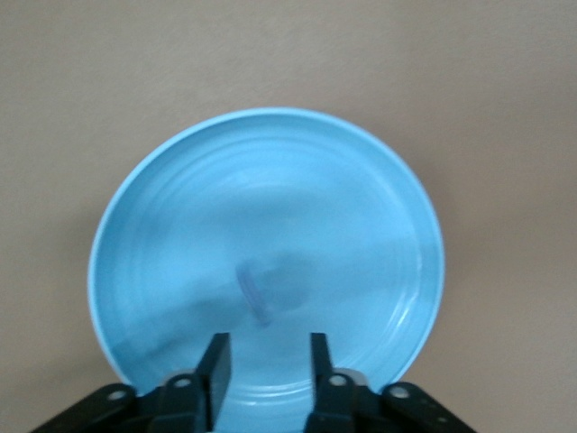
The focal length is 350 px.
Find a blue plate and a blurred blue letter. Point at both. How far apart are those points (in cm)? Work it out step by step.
Blue plate: pixel (271, 180), depth ≈ 20.2 cm
Blurred blue letter: pixel (255, 292), depth ≈ 21.4 cm
Offset across the image ≈ 6.8 cm
Depth offset = 21.4 - 20.2 = 1.2 cm
Total distance = √(offset across the image² + depth offset²) = √(6.8² + 1.2²) = 6.9 cm
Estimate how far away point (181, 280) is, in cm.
20.6
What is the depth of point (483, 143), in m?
0.223
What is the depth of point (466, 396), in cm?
26.3
